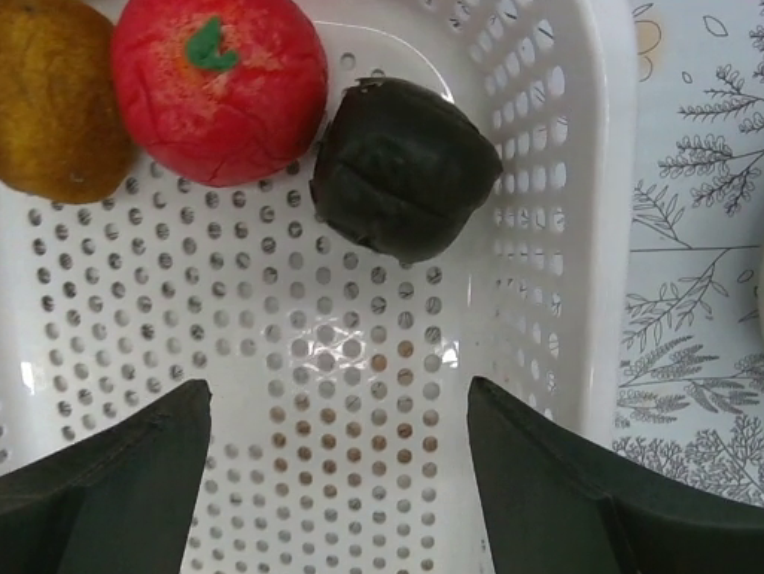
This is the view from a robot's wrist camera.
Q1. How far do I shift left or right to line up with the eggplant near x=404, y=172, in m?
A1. right 0.019 metres

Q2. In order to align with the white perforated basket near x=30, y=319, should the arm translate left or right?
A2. left

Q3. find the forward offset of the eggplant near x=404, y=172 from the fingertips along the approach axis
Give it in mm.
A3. 58 millimetres

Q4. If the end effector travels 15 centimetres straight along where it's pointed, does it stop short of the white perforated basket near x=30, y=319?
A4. no

